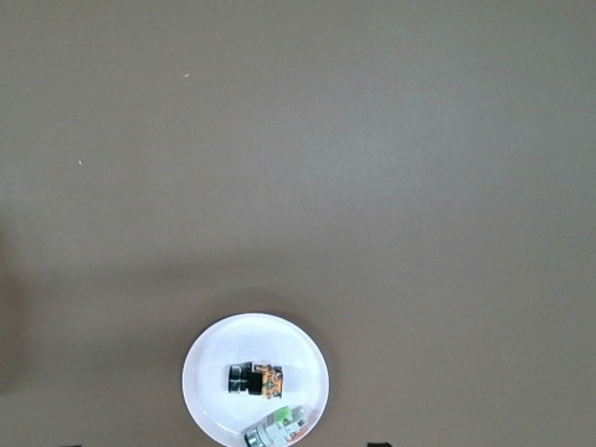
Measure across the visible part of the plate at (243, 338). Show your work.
Physical size ≈ 18.3 cm
Opposite edges: (183, 383), (328, 383)
Size in pixels = 328 - 183 = 145 px
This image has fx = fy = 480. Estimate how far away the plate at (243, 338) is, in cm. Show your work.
Depth = focal length · physical size / size in pixels = 480 · 18.3 / 145 = 60.6 cm
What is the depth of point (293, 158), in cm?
57.1
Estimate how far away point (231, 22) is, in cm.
55.1
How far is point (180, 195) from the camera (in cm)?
58.8
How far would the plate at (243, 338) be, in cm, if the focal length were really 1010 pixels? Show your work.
Depth = focal length · physical size / size in pixels = 1010 · 18.3 / 145 = 127.5 cm
